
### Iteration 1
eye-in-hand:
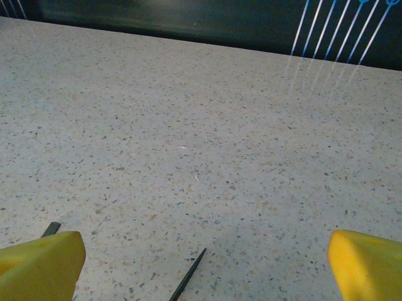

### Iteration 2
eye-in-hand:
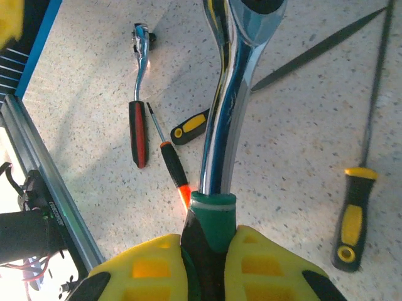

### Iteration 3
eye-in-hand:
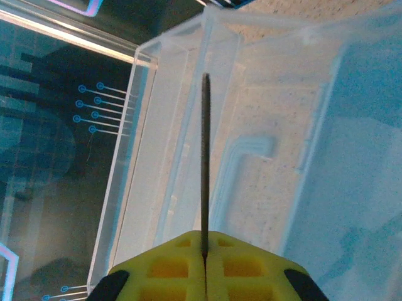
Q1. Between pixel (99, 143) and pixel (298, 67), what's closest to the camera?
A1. pixel (298, 67)

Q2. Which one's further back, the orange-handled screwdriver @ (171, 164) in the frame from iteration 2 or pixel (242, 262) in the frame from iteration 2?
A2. orange-handled screwdriver @ (171, 164) in the frame from iteration 2

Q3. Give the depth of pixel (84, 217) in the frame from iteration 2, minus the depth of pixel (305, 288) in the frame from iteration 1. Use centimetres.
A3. 14.6

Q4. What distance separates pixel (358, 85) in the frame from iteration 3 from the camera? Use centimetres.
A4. 17.6

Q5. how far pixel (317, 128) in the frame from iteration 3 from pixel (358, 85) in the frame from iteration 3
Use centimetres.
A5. 4.1

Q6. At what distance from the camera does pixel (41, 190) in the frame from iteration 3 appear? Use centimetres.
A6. 57.6

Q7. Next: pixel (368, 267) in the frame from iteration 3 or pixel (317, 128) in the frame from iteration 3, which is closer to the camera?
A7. pixel (368, 267) in the frame from iteration 3

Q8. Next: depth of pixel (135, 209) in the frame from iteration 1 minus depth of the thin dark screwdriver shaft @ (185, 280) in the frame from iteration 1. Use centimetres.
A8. 3.5

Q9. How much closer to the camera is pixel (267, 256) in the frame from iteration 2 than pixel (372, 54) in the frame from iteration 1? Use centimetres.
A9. 31.8

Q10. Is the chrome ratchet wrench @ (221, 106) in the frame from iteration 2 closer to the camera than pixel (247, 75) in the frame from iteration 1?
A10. Yes.

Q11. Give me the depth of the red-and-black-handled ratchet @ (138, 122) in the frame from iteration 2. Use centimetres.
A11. 23.9

